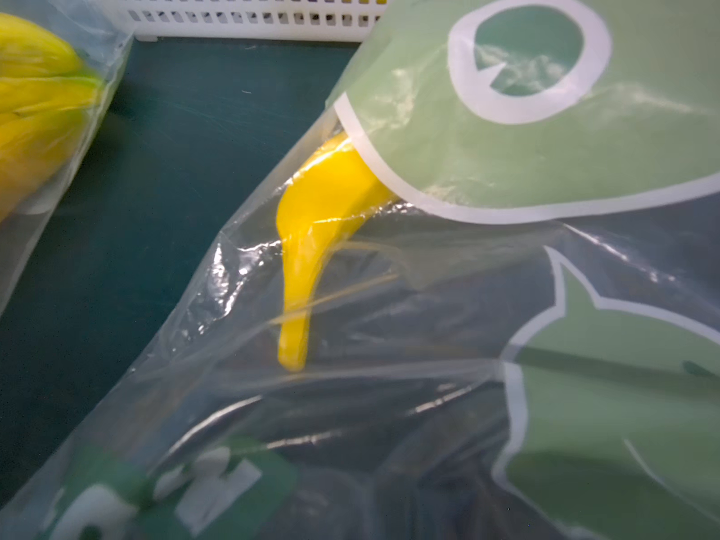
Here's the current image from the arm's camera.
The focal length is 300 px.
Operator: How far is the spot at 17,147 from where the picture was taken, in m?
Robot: Roughly 0.126 m from the viewpoint.
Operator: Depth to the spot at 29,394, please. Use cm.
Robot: Looks like 11.0 cm.
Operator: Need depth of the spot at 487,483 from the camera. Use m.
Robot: I'd estimate 0.088 m.
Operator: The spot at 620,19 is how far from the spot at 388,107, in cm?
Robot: Around 6.7 cm, point to point.
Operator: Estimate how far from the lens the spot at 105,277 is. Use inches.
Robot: The depth is 5.3 in.
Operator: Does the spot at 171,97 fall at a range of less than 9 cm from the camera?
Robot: no
